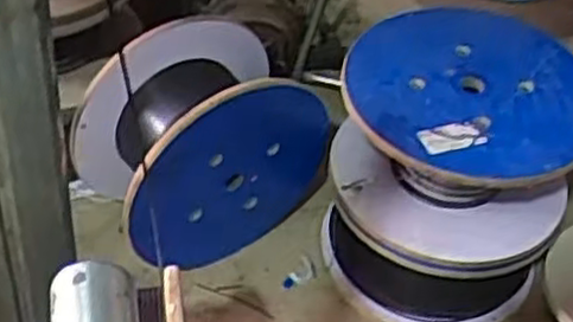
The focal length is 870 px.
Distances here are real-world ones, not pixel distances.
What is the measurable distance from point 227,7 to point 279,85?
19.90 inches

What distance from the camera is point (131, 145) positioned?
153.5 cm

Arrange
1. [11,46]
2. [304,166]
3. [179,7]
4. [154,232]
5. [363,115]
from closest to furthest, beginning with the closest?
[11,46]
[363,115]
[154,232]
[304,166]
[179,7]

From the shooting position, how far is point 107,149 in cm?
152.2

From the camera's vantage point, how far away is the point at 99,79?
1.443 metres

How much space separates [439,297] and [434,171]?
311 millimetres

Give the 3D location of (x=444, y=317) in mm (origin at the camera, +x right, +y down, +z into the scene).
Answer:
(280, 279, 1547)

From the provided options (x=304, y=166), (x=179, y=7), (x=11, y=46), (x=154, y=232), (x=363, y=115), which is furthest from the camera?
(x=179, y=7)

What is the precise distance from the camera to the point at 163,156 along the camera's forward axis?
53.69 inches

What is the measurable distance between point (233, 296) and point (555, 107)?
0.651 m

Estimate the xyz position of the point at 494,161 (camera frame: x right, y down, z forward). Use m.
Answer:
(0.309, 0.001, 1.300)

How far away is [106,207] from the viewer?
170.6 cm

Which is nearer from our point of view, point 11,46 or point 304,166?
point 11,46

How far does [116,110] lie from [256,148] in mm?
247

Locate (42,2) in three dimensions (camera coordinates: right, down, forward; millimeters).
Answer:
(-84, -55, 297)

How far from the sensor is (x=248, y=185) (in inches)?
60.84

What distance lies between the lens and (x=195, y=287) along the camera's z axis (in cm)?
158.6

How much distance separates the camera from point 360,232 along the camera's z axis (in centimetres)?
146.8

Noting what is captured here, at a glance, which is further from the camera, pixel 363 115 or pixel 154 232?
pixel 154 232

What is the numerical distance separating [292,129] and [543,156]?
44.9cm

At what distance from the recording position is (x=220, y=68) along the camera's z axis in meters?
1.590

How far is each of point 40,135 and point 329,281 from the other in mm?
1348

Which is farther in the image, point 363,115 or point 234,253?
point 234,253
